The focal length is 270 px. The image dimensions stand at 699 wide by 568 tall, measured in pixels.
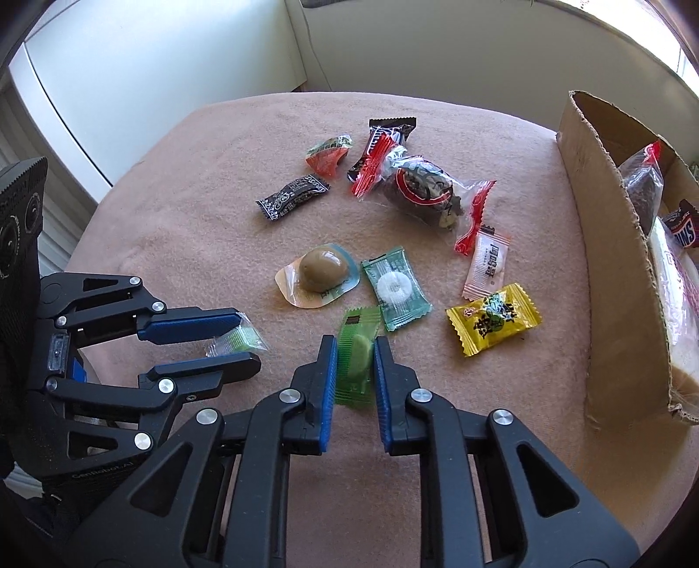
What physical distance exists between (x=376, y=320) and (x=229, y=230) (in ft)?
0.44

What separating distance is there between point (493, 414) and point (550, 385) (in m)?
0.07

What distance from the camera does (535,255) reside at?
0.445 ft

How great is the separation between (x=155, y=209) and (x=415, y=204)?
263 millimetres

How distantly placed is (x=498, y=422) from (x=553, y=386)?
6.9 centimetres

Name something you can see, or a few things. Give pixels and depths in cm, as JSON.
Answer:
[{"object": "chocolate bar", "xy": [394, 126], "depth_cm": 20.5}, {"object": "black candy", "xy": [291, 197], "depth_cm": 18.1}, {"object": "yellow candy", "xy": [492, 319], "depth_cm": 11.5}, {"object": "large red-ended bag", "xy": [422, 188], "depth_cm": 14.0}, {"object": "orange jelly", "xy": [328, 155], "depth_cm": 19.1}, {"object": "white-pink sachet", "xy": [487, 260], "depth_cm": 13.4}]

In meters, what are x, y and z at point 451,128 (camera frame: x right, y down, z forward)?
(0.093, -0.137, 0.210)

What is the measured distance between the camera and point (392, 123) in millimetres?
204

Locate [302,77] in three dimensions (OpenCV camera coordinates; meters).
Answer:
(-0.145, -0.597, 0.639)

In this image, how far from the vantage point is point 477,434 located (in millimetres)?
64

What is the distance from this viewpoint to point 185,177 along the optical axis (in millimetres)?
248

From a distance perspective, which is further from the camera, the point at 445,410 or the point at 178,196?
the point at 178,196

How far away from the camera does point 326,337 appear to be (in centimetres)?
11.8

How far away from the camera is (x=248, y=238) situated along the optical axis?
0.18 meters

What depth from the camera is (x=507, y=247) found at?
140mm

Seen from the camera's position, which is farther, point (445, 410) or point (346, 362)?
point (346, 362)

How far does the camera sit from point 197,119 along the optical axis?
1.150 ft

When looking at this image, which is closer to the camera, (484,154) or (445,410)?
(445,410)
